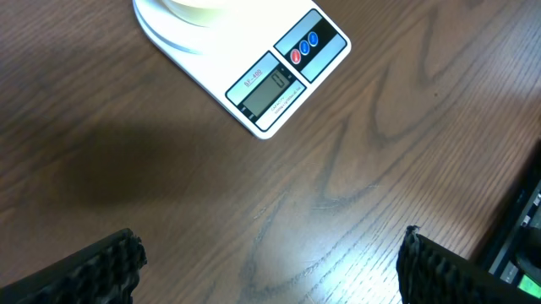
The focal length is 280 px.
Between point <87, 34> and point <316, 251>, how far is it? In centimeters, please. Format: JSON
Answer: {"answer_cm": 32.3}
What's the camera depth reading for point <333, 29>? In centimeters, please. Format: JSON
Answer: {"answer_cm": 29.6}
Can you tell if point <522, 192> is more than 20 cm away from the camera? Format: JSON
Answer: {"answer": true}
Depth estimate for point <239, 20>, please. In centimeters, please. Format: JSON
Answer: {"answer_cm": 26.4}
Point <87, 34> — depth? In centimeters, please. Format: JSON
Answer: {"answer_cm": 28.2}
